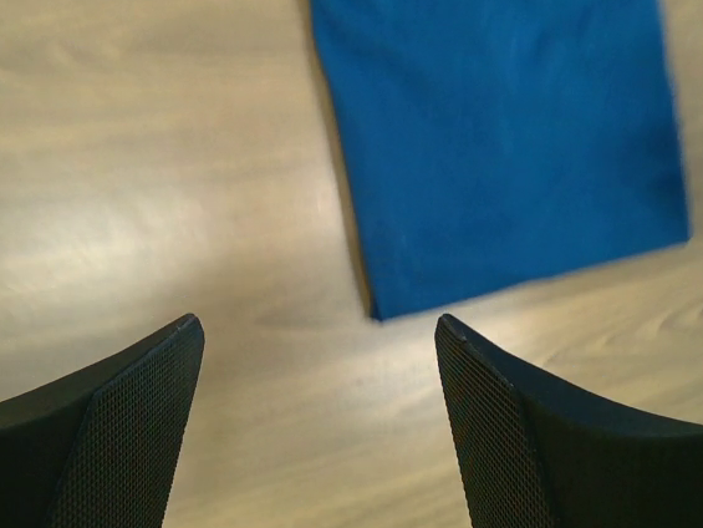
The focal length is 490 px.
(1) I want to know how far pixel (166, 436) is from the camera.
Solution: Depth: 11.6 centimetres.
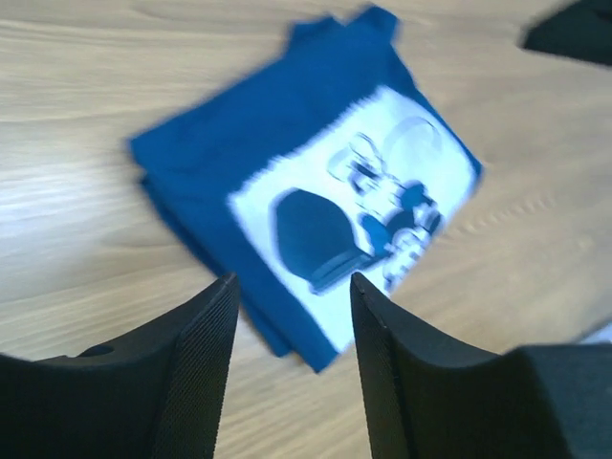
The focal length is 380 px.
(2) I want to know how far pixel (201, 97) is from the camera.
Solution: Depth: 26.9 centimetres.
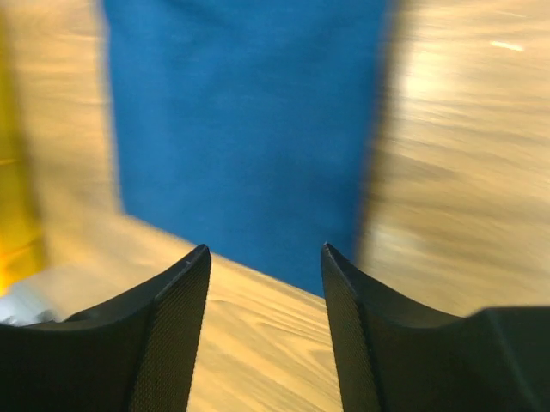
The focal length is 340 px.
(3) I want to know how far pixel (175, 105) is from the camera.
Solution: Depth: 23.4 centimetres.
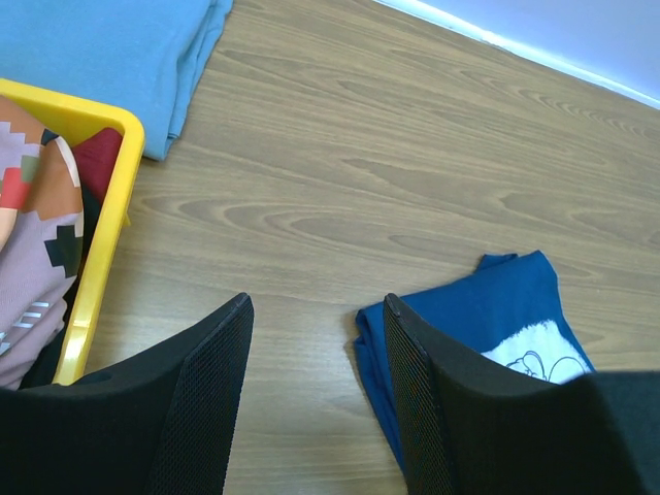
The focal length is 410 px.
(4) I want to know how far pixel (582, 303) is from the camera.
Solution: Depth: 44.4 centimetres.
